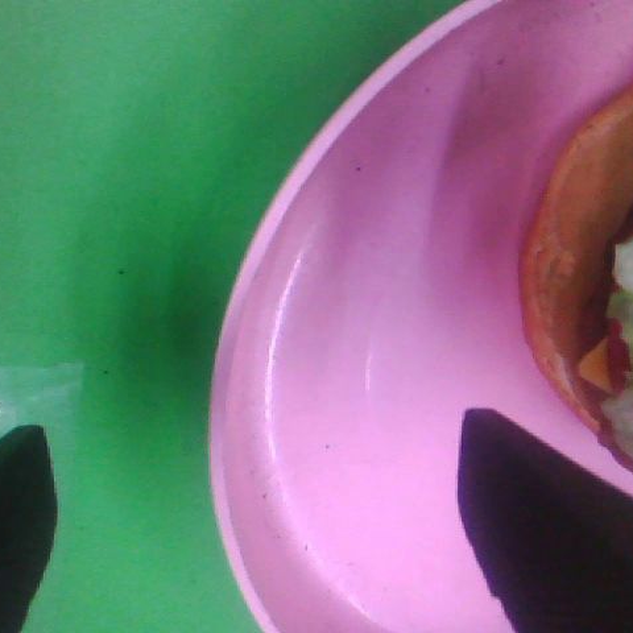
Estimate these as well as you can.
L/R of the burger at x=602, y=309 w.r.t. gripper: right
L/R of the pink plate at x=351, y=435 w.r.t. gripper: right
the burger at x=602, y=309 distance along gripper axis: 24 millimeters
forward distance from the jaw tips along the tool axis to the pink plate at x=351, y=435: 48 millimeters
